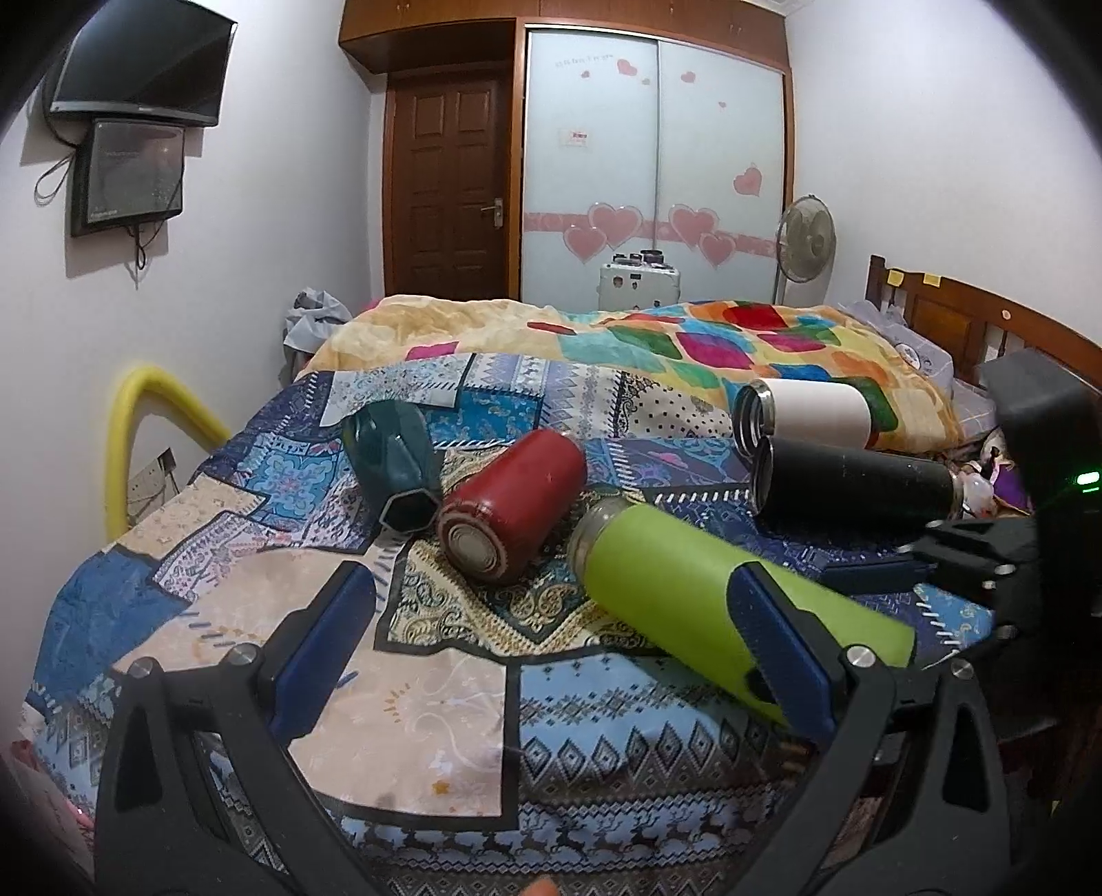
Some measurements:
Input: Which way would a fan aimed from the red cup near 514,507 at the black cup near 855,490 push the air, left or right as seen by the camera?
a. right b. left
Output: a.
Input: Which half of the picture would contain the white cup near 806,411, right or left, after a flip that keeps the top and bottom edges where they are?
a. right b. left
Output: b.
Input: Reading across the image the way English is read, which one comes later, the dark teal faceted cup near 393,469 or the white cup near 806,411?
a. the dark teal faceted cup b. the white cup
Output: b.
